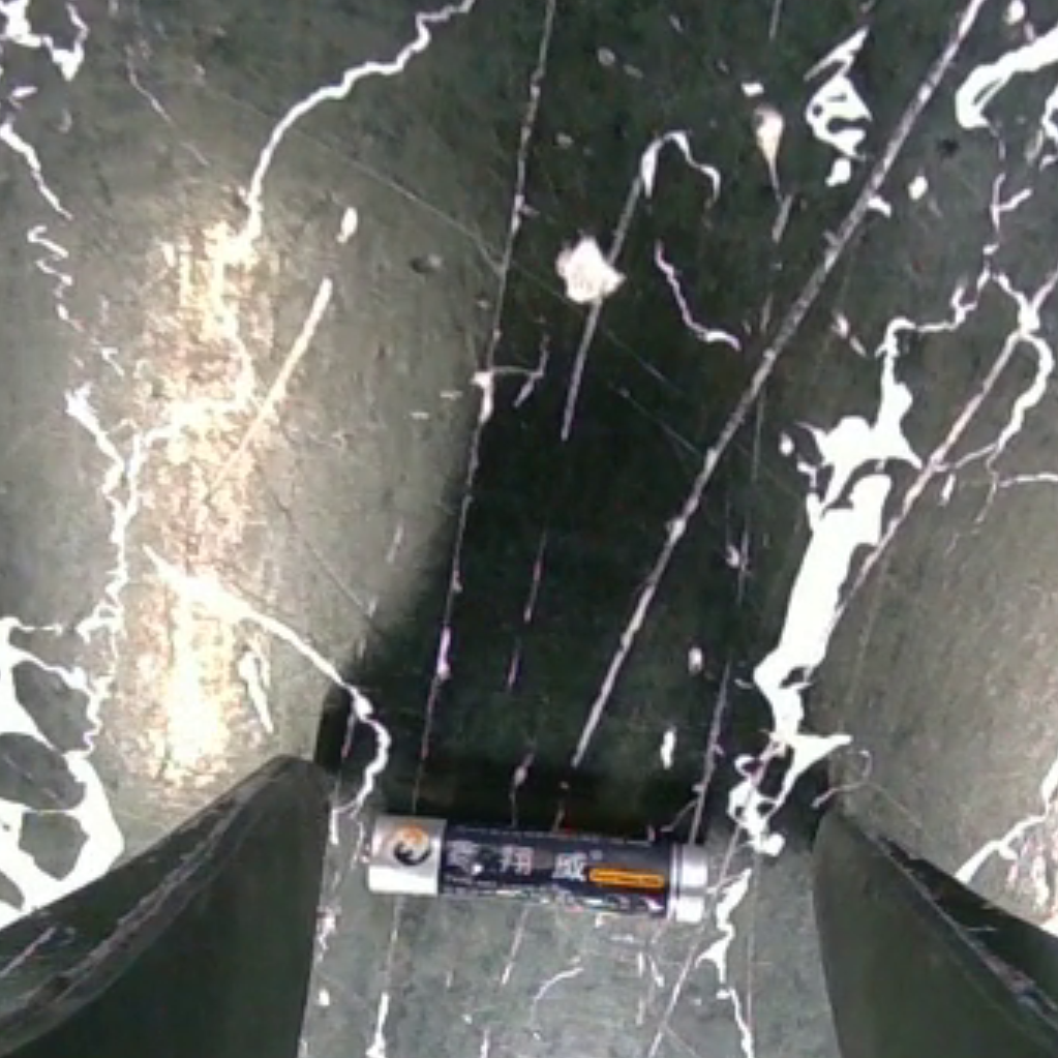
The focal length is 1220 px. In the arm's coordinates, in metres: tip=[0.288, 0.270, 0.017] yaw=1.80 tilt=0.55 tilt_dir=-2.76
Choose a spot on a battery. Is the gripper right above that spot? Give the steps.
Battery: at (525, 867)
Spot straight below the gripper: (562, 853)
Offset right in the image ≈ -0.005 m
Offset up in the image ≈ -0.002 m
Image right, in the arm's axes = (cos(yaw), sin(yaw)) = (cos(1.80), sin(1.80)) = (-0.227, 0.974)
Image up, in the arm's axes = (-sin(yaw), cos(yaw)) = (-0.974, -0.227)
Move = offset right · image right + offset up · image up = -0.005 · (-0.227, 0.974) + (-0.002) · (-0.974, -0.227) = (0.003, -0.004) m
Goal = tip + move = (0.288, 0.270) + (0.003, -0.004) = (0.291, 0.266) m
Distance to move = √(0.003² + (-0.004)²) = 0.005 m
Lined up (within 0.02 m)? 0.005 < 0.02, so yes
